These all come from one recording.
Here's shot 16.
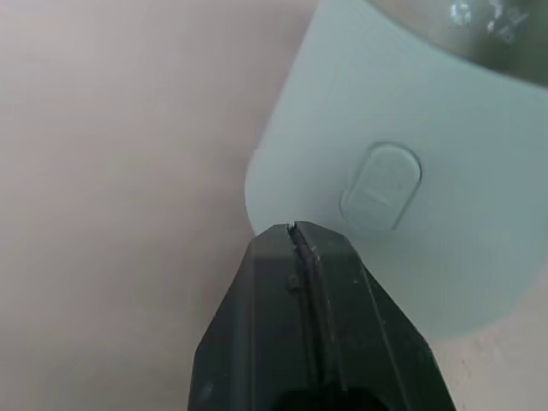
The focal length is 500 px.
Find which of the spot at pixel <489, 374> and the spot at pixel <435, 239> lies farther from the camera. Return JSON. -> {"value": "spot at pixel <489, 374>"}
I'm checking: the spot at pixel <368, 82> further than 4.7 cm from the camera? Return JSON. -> {"value": true}
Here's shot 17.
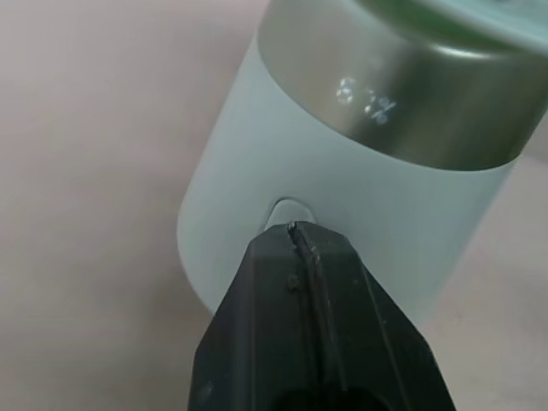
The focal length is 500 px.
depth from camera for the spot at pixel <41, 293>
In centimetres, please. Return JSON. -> {"value_cm": 15.2}
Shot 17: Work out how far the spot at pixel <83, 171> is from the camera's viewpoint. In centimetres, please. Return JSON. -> {"value_cm": 19.0}
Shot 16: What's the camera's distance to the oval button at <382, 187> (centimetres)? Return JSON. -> {"value_cm": 8.9}
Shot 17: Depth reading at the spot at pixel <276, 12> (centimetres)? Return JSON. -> {"value_cm": 10.5}
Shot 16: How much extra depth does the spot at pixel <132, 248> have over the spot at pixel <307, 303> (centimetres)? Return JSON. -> {"value_cm": 8.7}
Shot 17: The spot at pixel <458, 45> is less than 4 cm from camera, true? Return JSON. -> {"value": false}
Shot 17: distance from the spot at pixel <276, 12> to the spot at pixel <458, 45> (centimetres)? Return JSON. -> {"value_cm": 3.9}
